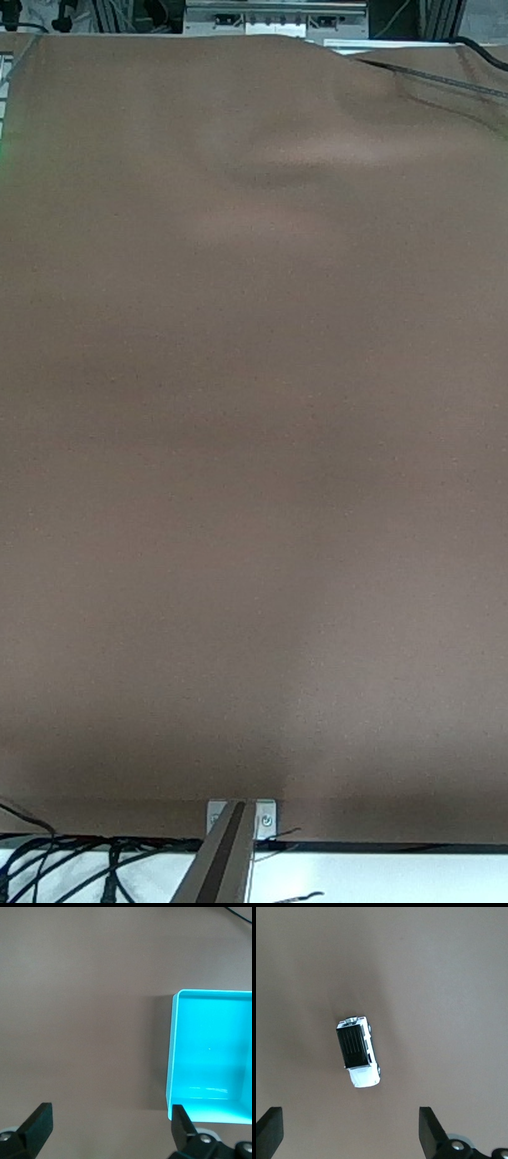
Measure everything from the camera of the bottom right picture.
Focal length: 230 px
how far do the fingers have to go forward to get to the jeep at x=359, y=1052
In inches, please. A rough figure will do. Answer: 9 inches
